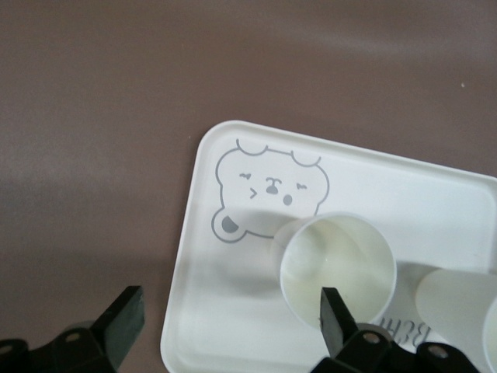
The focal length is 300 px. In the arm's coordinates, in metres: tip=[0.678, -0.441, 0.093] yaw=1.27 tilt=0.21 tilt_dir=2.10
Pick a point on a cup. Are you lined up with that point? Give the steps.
Cup: at (330, 250)
Going straight down, the gripper lands at: (223, 269)
Error right in the image ≈ 0.095 m
Error up in the image ≈ 0.013 m
Image right, in the arm's axes = (cos(yaw), sin(yaw)) = (cos(1.27), sin(1.27)) = (0.296, 0.955)
Image up, in the arm's axes = (-sin(yaw), cos(yaw)) = (-0.955, 0.296)
Move = error right × image right + error up × image up = 0.095 × (0.296, 0.955) + 0.013 × (-0.955, 0.296) = (0.016, 0.095) m
Target = tip + move = (0.678, -0.441) + (0.016, 0.095) = (0.694, -0.346) m
Length of the move = √(0.016² + 0.095²) = 0.096 m
Lined up (within 0.02 m)? 0.096 ≥ 0.02, so no
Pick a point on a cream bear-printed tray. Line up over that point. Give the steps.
Cream bear-printed tray: at (261, 176)
Going straight down, the gripper lands at: (223, 269)
Error right in the image ≈ 0.035 m
Error up in the image ≈ 0.080 m
Image right, in the arm's axes = (cos(yaw), sin(yaw)) = (cos(1.27), sin(1.27)) = (0.296, 0.955)
Image up, in the arm's axes = (-sin(yaw), cos(yaw)) = (-0.955, 0.296)
Move = error right × image right + error up × image up = 0.035 × (0.296, 0.955) + 0.080 × (-0.955, 0.296) = (-0.066, 0.057) m
Target = tip + move = (0.678, -0.441) + (-0.066, 0.057) = (0.612, -0.384) m
Length of the move = √((-0.066)² + 0.057²) = 0.087 m
Already lined up (within 0.02 m)? 0.087 ≥ 0.02, so no
